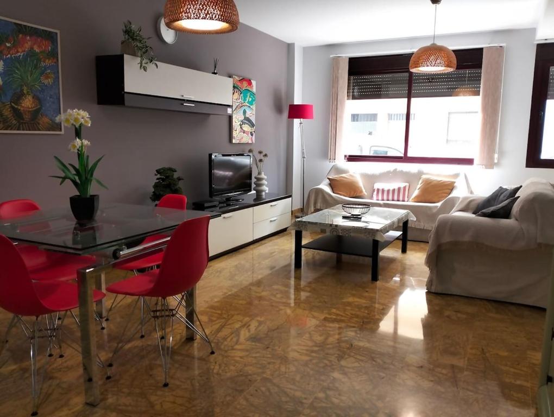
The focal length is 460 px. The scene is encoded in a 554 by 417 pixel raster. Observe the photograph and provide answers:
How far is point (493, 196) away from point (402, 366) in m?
2.54

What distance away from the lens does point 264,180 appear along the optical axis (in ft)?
19.5

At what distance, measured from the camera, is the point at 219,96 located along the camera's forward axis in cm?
497

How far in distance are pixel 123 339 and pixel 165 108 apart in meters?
2.23

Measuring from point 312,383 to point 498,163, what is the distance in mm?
5065

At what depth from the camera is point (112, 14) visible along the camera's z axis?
408cm

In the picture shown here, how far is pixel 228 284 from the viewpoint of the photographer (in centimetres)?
403

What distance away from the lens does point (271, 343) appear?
2889mm

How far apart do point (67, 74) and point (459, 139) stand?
17.1 feet

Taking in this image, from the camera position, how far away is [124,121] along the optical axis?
4289mm

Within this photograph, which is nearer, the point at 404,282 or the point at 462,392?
the point at 462,392

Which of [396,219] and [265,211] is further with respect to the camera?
[265,211]

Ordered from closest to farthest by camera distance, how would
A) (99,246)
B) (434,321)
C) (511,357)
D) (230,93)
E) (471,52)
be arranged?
(99,246), (511,357), (434,321), (230,93), (471,52)

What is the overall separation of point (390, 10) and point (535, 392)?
13.9 feet

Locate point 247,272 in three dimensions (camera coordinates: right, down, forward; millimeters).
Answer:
(-276, 610, 4406)

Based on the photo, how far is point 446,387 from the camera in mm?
2412

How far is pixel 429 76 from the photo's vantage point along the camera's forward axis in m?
6.79

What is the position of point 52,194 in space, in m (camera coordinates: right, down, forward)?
(-1.80, -0.11, 3.73)

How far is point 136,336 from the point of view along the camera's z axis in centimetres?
298

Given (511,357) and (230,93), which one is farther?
(230,93)

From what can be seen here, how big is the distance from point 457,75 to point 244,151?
10.6 feet

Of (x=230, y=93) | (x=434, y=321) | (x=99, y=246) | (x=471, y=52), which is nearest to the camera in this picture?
(x=99, y=246)

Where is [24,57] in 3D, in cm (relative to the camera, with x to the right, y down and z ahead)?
(-185, -110, 340)
